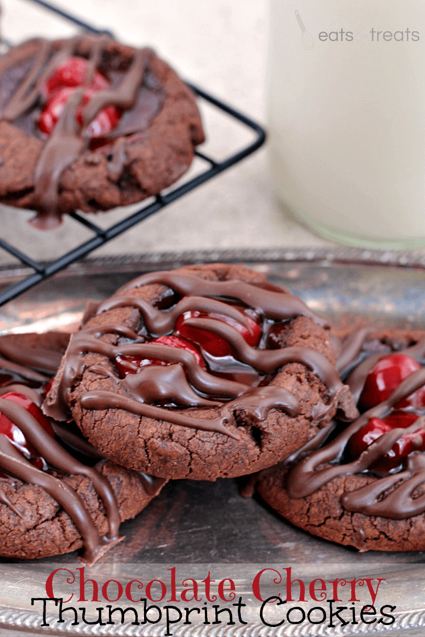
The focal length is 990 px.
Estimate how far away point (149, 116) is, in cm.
29.8
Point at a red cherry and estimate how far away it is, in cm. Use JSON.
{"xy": [143, 361], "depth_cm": 22.3}
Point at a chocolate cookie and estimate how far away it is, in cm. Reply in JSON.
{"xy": [199, 373], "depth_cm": 21.9}
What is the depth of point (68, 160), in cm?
28.0
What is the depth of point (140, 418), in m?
0.216
